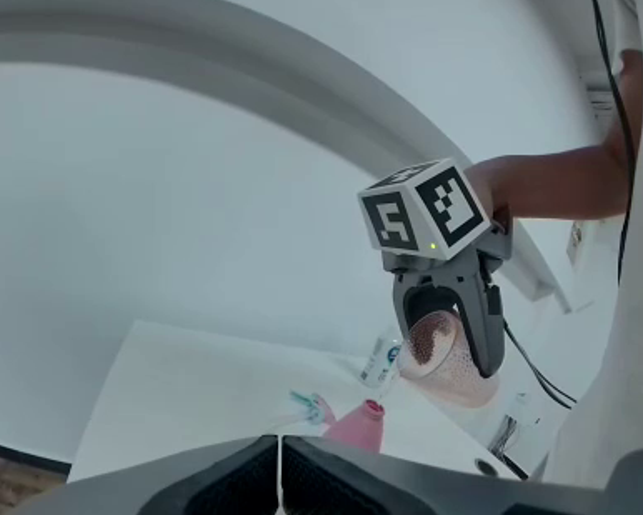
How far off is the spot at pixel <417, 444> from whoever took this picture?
Approx. 41.1 cm
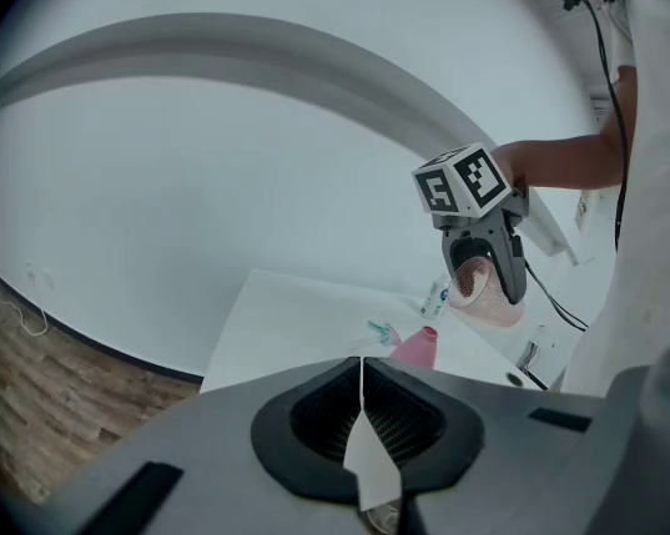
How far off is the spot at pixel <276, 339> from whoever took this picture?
Approx. 34.5 cm
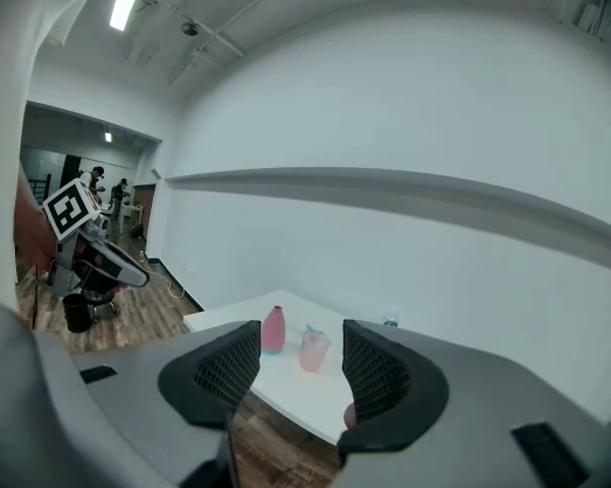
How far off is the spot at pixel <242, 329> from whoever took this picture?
Approx. 9.5 cm
